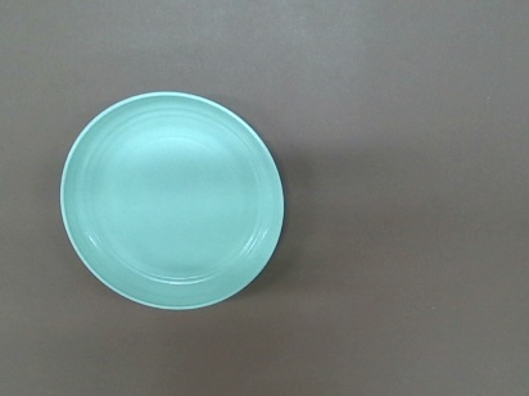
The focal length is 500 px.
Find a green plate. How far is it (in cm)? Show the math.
Position in the image: (173, 191)
Endpoints: (60, 200), (283, 200)
Size in pixels = 283 - 60 = 223 px
True size ≈ 19.7 cm
Distance = focal length × true size / size in pixels = 500 × 19.7 / 223 = 44.2 cm
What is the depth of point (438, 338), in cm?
50.8
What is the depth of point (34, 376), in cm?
53.0
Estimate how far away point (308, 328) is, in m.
0.506
